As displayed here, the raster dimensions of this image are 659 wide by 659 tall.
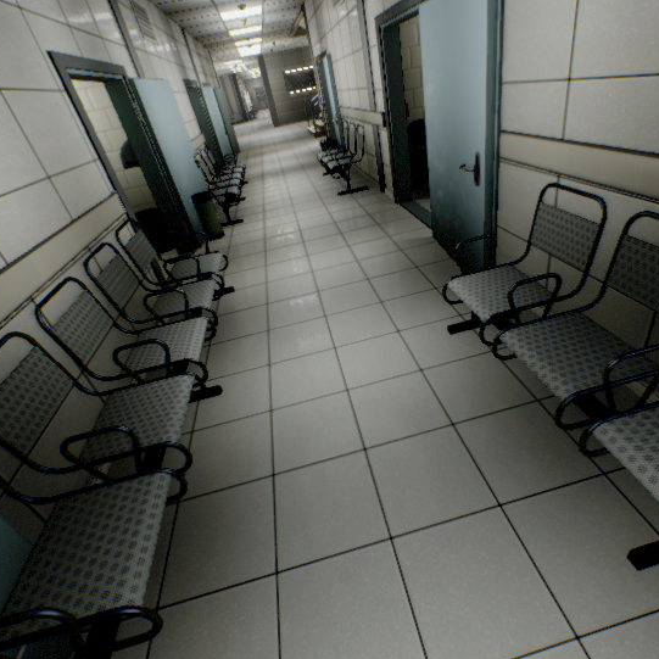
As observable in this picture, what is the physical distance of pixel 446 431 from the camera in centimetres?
207

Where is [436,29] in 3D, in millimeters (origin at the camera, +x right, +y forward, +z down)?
(828, 2939, -2292)

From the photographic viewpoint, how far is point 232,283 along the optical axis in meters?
4.38

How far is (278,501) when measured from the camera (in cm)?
194

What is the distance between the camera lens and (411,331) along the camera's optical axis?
9.54 ft

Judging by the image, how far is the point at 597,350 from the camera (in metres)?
1.68

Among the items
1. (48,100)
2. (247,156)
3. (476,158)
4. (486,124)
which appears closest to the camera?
(486,124)

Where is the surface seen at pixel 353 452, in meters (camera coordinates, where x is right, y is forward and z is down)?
(0.14, 2.09, 0.66)

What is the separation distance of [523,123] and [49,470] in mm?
3171

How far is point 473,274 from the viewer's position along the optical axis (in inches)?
98.0

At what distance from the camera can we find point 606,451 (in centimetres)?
147

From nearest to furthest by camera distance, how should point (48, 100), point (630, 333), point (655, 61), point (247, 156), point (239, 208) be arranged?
point (655, 61) < point (630, 333) < point (48, 100) < point (239, 208) < point (247, 156)

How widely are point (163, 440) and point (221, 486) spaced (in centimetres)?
48

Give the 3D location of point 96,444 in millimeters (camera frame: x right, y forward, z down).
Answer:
(-1065, 1866, 528)

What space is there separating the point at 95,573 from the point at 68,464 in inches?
38.2

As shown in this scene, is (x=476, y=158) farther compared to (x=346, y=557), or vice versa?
(x=476, y=158)

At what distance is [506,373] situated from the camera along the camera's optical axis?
92.0 inches

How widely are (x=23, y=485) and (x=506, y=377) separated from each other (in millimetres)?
2500

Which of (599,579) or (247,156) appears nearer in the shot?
(599,579)

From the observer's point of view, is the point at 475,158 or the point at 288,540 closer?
the point at 288,540

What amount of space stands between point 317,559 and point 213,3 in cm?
987

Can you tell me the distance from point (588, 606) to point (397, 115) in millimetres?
5265

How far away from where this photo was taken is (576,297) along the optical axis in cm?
232
